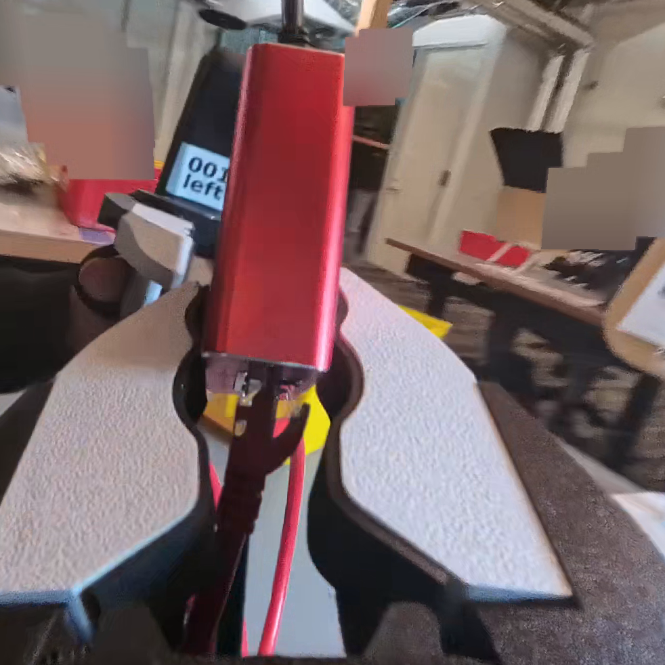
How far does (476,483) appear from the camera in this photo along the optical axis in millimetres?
79

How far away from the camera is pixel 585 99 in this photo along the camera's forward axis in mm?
5214

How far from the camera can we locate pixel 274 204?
3.64 inches

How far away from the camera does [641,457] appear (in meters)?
2.769

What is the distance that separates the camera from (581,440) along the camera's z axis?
2.823 metres

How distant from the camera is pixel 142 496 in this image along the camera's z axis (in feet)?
0.234

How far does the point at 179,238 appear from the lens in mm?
179
